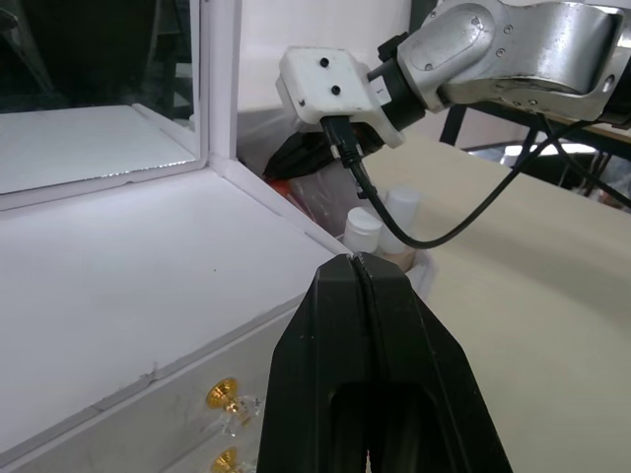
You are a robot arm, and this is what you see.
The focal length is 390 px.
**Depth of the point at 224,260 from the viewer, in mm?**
180 millimetres

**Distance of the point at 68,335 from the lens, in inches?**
5.2 inches

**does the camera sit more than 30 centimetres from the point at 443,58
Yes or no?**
no

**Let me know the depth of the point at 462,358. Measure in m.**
0.063 metres

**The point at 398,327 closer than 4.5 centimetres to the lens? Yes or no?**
no

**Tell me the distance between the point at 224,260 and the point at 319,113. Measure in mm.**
105 millimetres

